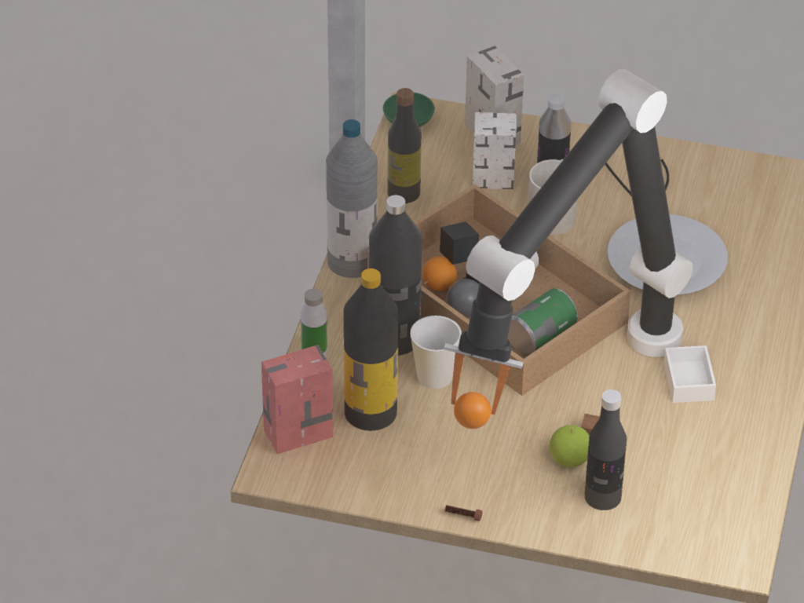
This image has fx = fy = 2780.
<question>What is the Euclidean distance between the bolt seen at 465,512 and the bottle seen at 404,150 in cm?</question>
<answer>Approximately 78cm.</answer>
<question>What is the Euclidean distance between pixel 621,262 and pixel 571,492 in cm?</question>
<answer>Approximately 55cm.</answer>
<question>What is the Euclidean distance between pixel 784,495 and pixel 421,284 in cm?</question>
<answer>Approximately 70cm.</answer>
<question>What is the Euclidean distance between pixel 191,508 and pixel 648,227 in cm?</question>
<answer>Approximately 148cm.</answer>
